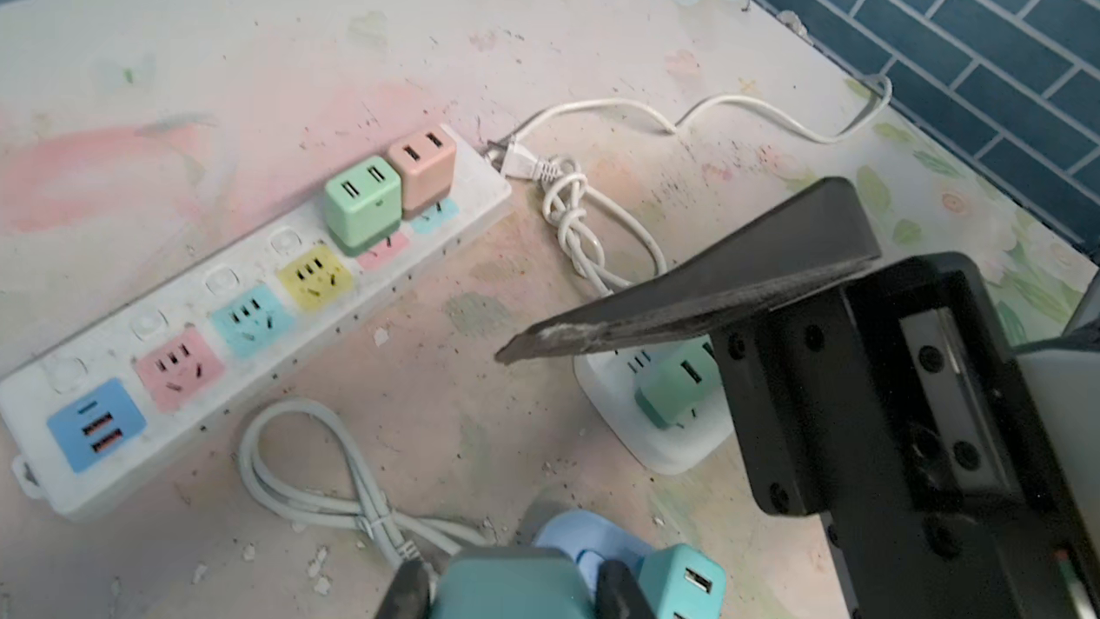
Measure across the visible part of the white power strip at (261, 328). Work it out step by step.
Real size: about 8.2 cm
Edges: (216, 254), (287, 372)
Apparent size = sqrt((287 - 216)^2 + (372 - 254)^2) = 138 px
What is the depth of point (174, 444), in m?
0.293
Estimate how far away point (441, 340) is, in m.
0.374
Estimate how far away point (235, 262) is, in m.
0.346
